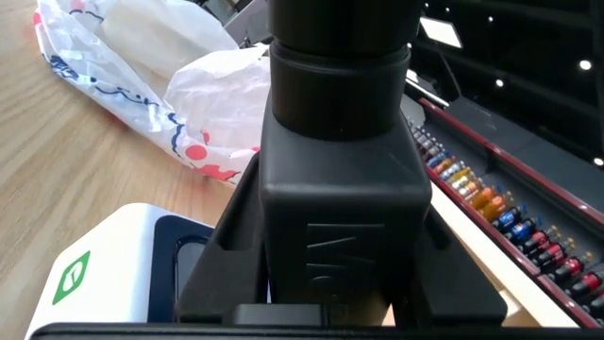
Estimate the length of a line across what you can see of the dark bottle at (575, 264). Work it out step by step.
True span ≈ 22.8 cm
Opposite edges: (554, 281), (590, 253)
Span in the image = sqrt((590 - 554)^2 + (281 - 253)^2) = 46 px
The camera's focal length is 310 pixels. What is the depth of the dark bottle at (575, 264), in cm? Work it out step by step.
Distance = focal length * true span / span in the image = 310 * 22.8 / 46 = 153.7 cm
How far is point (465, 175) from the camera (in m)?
1.946
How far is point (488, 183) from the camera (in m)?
1.933
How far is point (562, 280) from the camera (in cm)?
145.9
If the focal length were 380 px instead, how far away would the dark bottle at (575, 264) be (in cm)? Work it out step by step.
Distance = focal length * true span / span in the image = 380 * 22.8 / 46 = 188.3 cm
